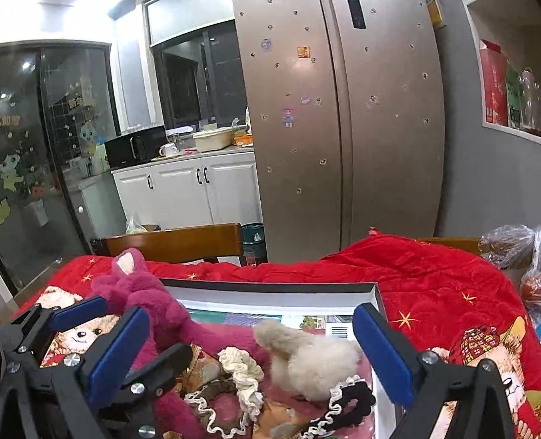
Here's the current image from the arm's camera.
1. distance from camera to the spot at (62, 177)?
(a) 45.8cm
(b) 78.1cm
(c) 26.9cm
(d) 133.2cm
(d) 133.2cm
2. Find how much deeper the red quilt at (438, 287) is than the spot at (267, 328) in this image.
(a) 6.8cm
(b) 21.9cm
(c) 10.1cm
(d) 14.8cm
(c) 10.1cm
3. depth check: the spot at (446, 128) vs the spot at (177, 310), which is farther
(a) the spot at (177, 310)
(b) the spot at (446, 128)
(b) the spot at (446, 128)
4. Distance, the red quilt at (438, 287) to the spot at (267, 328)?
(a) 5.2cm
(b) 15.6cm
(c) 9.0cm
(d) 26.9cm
(d) 26.9cm
